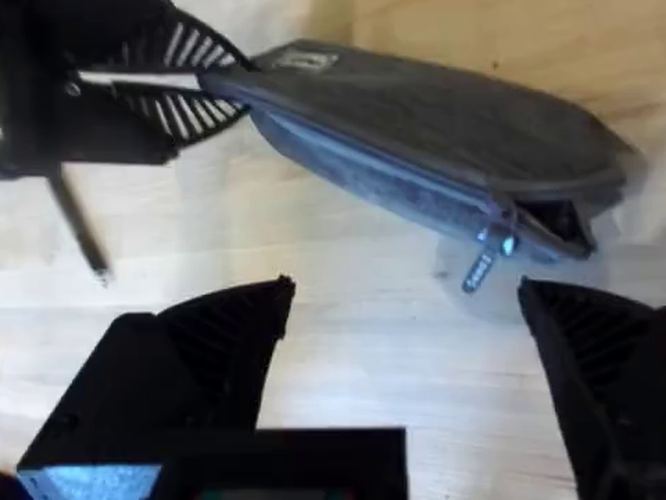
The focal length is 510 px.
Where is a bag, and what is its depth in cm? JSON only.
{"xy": [422, 127], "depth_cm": 22.1}
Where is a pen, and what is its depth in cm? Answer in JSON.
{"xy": [79, 229], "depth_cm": 51.0}
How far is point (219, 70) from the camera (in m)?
0.257
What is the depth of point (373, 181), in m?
0.252
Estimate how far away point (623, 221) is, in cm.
26.0
